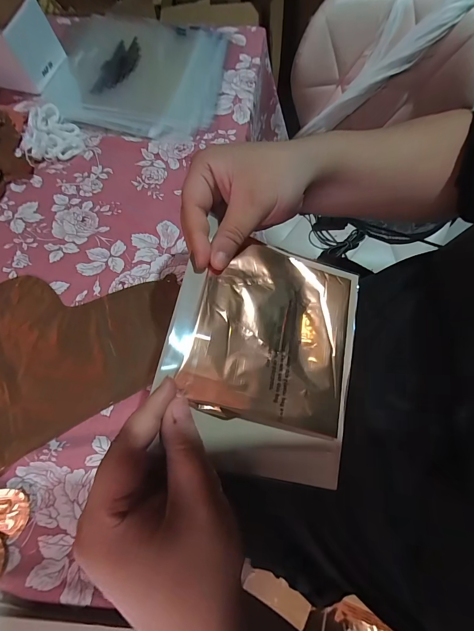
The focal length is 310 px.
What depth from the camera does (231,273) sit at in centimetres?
26.2

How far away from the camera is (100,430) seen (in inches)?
12.17

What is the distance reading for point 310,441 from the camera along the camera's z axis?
24.9 centimetres

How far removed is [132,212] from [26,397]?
0.248m

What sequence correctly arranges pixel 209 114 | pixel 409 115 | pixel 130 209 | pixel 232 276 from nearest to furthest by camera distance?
pixel 232 276
pixel 130 209
pixel 209 114
pixel 409 115

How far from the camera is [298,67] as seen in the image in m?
0.691

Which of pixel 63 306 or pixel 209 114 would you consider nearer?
pixel 63 306

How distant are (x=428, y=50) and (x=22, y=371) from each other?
92.1 centimetres

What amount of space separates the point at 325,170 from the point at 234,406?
218mm

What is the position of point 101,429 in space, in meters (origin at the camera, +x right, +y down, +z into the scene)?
(-0.136, 0.115, 0.309)

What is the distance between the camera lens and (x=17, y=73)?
1.466 ft

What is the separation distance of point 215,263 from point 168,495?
6.41 inches

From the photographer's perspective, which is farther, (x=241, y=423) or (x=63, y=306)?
(x=63, y=306)

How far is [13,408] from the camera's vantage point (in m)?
0.321

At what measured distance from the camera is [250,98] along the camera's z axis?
0.460 m

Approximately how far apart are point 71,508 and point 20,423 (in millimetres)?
100

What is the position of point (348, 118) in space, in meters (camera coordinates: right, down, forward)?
(0.277, -0.490, 0.763)

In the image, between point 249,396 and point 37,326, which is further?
point 37,326

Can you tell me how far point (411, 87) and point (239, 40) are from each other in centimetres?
43.7

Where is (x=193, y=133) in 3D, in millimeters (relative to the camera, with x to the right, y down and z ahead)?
(-62, -260, 439)

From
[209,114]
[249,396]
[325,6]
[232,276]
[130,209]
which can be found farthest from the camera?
[325,6]

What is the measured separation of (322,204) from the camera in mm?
314

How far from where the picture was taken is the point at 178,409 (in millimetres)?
196
